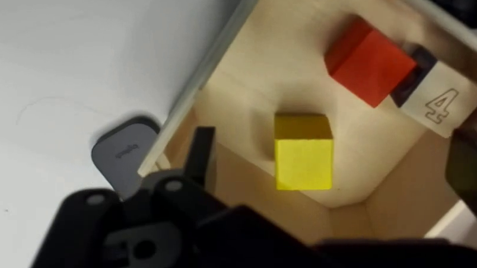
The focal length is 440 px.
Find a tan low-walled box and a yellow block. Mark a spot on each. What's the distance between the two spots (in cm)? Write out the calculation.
Tan low-walled box: at (245, 6), depth ≈ 18.8 cm
Yellow block: at (304, 165), depth ≈ 22.3 cm
Difference across the image ≈ 8.0 cm
Depth difference = 22.3 - 18.8 = 3.5 cm
Total distance = √(difference across the image² + depth difference²) = √(8.0² + 3.5²) = 8.7 cm
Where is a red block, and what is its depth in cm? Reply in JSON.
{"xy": [373, 64], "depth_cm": 20.5}
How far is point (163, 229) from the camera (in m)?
0.112
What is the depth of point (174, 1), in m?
0.230
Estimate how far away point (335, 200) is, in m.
0.267
